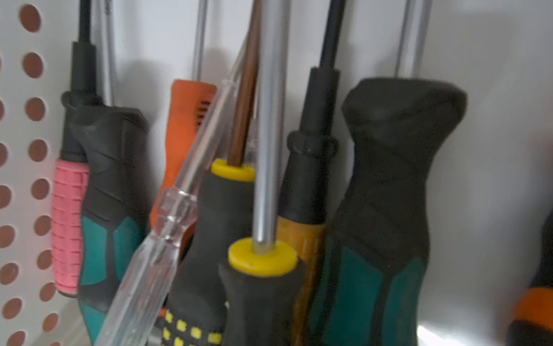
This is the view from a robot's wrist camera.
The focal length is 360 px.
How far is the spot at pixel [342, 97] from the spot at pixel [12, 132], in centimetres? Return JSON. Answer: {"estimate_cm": 11.9}
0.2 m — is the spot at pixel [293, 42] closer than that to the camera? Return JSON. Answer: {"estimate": true}
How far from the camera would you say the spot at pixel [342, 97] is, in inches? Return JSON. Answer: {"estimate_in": 4.5}
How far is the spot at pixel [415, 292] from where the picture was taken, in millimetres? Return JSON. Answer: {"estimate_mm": 92}
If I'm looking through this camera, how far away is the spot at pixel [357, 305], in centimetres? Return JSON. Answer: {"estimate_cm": 9.0}
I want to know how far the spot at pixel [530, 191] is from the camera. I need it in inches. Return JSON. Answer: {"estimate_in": 3.9}
